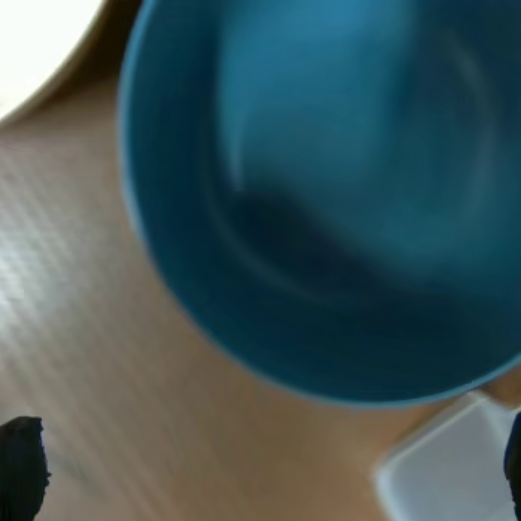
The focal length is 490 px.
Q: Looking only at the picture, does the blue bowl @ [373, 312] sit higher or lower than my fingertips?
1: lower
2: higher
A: 2
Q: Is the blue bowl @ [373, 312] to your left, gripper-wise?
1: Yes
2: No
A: 2
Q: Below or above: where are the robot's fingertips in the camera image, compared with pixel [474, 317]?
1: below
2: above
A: 1
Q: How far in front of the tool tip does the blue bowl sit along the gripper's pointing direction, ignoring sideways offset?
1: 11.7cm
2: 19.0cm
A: 1
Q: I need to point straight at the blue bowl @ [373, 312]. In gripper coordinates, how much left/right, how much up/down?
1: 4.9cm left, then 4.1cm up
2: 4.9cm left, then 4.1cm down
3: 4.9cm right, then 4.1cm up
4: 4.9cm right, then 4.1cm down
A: 4
